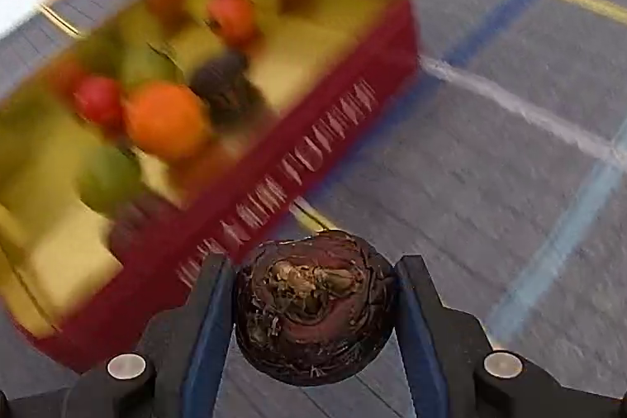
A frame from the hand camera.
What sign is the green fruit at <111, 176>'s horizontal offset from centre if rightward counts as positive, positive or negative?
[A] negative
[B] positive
A
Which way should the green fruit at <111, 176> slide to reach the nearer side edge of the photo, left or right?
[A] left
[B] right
A
